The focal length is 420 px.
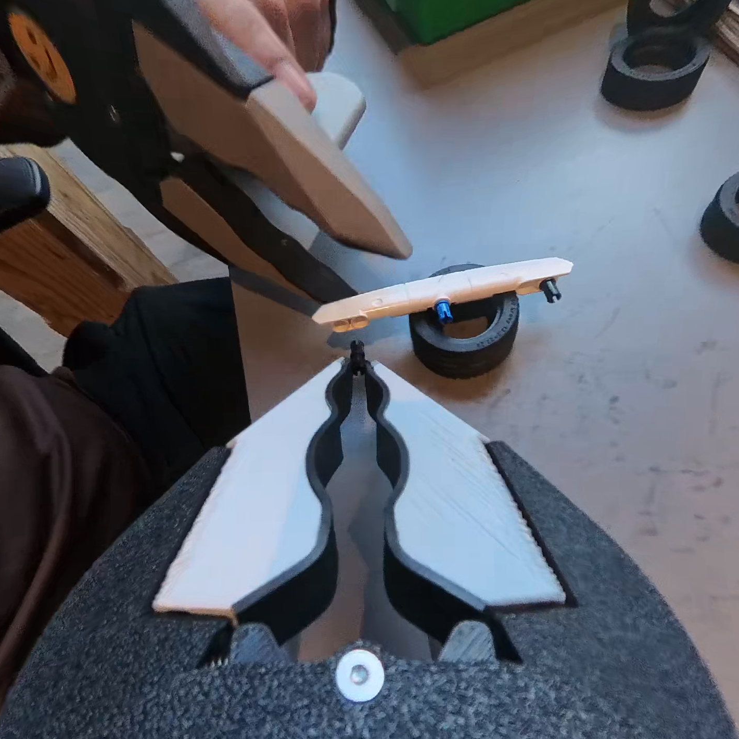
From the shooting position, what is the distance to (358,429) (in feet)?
0.58

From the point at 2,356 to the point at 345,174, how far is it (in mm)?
508

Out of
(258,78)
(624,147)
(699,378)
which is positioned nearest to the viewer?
(258,78)

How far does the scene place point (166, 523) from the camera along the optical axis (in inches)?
2.89

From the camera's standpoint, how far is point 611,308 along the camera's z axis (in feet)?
0.59

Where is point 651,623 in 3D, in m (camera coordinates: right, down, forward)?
(0.041, 0.038, 0.059)

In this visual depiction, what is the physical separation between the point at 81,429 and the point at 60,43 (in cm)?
21.4

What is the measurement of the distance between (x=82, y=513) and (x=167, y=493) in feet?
0.68

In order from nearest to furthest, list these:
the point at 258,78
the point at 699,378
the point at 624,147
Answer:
1. the point at 258,78
2. the point at 699,378
3. the point at 624,147

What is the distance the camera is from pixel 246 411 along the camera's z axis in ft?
1.10

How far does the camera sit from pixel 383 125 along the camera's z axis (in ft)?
0.88

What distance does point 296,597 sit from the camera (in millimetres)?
64

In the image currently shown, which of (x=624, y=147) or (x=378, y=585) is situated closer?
(x=378, y=585)

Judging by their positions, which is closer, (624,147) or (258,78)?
(258,78)

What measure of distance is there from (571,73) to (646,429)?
210 mm

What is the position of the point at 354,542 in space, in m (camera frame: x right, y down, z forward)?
(-0.006, 0.067, 0.154)

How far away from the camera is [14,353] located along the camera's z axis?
0.46 metres

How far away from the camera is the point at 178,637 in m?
0.06

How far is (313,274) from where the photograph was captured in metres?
0.18

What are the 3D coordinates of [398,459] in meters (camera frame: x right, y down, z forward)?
(0.007, 0.022, 0.099)

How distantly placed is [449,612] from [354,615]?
3.71 inches
